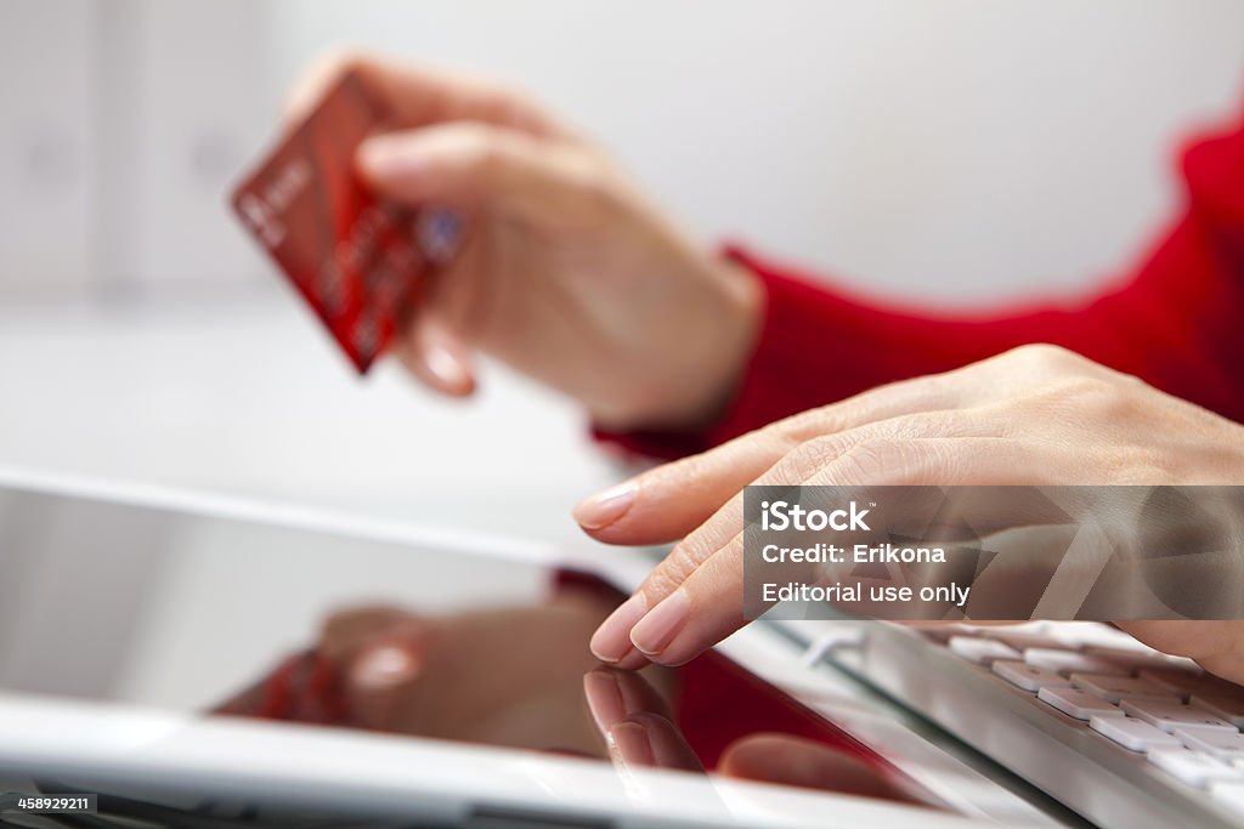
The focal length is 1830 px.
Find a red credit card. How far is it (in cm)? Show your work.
Pixel: (335, 225)
Opposite edges: (306, 118), (371, 364)
Apparent size = sqrt((371 - 306)^2 + (364 - 118)^2) = 254 px
Real size ≈ 7.0 cm
Distance from the camera = focal length * real size / apparent size = 1830 * 7.0 / 254 = 50.4 cm
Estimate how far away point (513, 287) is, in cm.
57.4
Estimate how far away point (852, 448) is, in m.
0.34
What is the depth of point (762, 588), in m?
0.33
